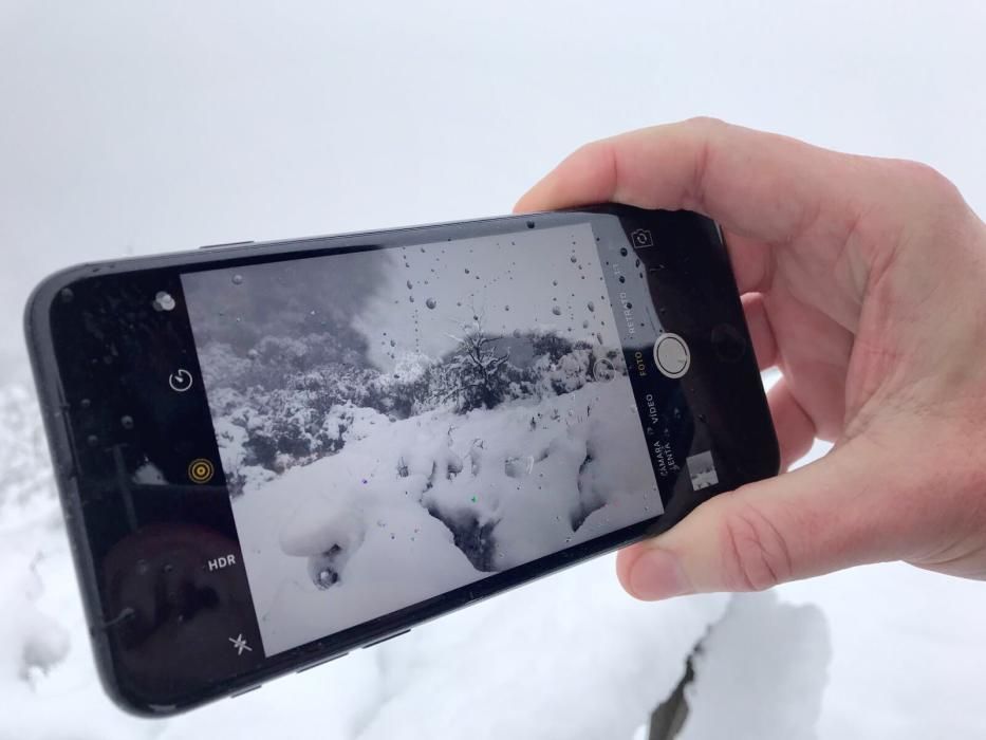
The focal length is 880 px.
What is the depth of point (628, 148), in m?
0.194
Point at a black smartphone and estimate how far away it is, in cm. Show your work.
Position in the image: (380, 427)
Edge pixels: (63, 506), (745, 337)
Size in the image = √((745 - 63)² + (506 - 337)²) = 703 px
True size ≈ 13.0 cm
Distance = focal length × true size / size in the image = 880 × 13.0 / 703 = 16.3 cm
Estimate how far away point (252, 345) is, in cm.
15.5
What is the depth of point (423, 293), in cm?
17.2
